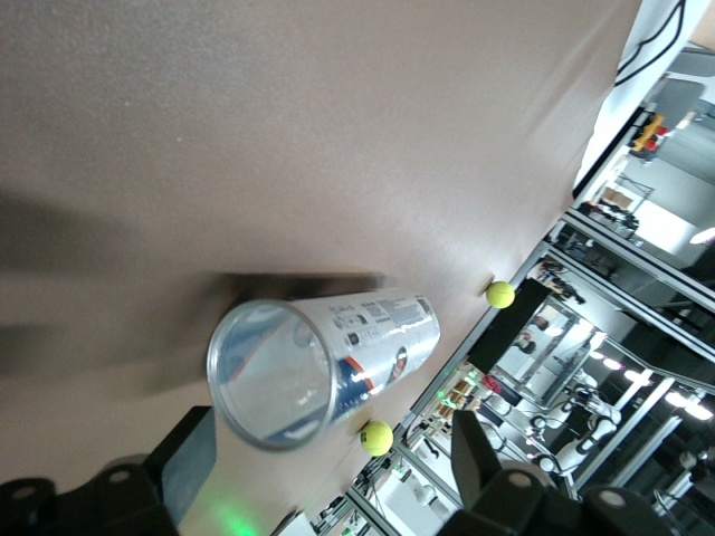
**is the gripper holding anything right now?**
no, it's empty

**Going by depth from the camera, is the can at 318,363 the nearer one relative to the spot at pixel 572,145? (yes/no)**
Yes.

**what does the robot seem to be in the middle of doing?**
probably reaching for something on the table

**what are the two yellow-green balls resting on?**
the table

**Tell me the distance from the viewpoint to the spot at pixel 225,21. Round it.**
It's 5 in away.

